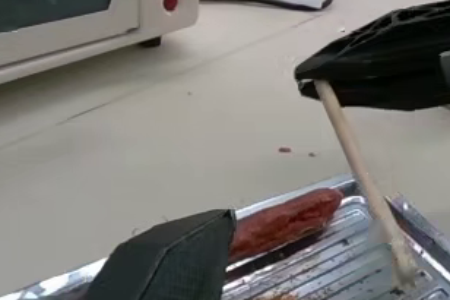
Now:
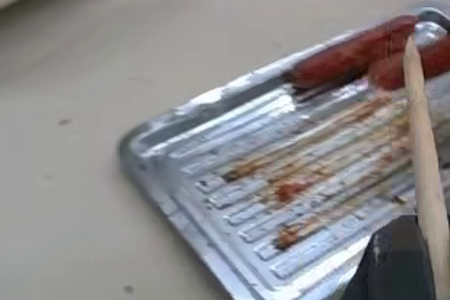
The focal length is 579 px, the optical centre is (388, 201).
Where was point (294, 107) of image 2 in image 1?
out of view
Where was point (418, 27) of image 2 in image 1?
[344, 202]
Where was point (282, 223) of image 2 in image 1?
out of view
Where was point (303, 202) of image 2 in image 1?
out of view
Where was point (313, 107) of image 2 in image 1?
out of view
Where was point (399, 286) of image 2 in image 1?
on the gripper
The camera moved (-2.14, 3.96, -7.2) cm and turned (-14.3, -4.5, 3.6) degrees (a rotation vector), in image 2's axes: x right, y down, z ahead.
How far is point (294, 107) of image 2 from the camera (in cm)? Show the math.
Same point in image 1: out of view, so can't triangulate
Estimated depth ~ 31.9 cm
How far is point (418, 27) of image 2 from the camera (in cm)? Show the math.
Same point in image 1: (344, 202)
Lens distortion: small
Without the rotation = (344, 202) rotated by (14.3, 4.5, -3.6) degrees = (385, 56)
Parallax in x = 385 - 418 = -33 px
Pixels from centre = 385 - 388 = -3 px
Depth = (focal length * move right - pixels from centre * move ahead) / parallax = (579 * (-2.14) - (-3) * (-7.2)) / (-33) = (-1239.06 - 21.6) / (-33) = -1260.66 / (-33) = 38.2 cm
